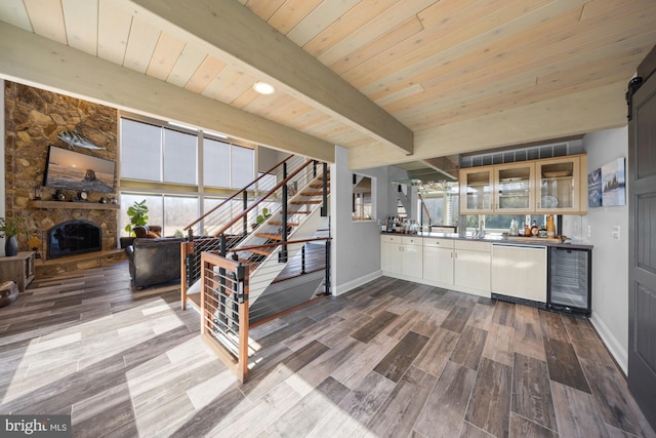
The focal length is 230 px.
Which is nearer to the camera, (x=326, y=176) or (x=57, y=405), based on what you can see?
(x=57, y=405)

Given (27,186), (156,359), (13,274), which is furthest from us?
(27,186)

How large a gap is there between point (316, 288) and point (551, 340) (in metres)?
3.44

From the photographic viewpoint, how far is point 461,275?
3.64 metres

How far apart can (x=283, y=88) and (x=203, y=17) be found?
0.53m

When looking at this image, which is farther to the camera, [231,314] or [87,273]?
[87,273]

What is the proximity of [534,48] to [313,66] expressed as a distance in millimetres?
1486

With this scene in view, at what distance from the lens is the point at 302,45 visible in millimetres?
1525

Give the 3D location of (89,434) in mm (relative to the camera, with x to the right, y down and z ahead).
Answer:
(-1376, 1243, 1311)

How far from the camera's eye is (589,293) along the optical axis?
2.74 m

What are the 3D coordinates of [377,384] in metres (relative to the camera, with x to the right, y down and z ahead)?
(0.38, 1.25, 1.72)

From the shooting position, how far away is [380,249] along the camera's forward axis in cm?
457

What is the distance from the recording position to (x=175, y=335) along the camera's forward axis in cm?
237

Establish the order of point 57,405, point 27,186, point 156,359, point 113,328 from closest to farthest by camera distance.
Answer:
point 57,405
point 156,359
point 113,328
point 27,186

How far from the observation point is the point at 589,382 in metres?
1.73

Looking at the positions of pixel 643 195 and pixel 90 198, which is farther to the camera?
pixel 90 198

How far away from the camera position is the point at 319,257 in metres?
5.85

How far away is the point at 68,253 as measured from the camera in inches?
206

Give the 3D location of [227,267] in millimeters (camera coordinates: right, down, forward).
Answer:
(-860, 410, 1933)

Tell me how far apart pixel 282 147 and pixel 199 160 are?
6.54m

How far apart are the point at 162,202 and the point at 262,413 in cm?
777

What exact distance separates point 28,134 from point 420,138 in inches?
298

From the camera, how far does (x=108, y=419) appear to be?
4.63 feet
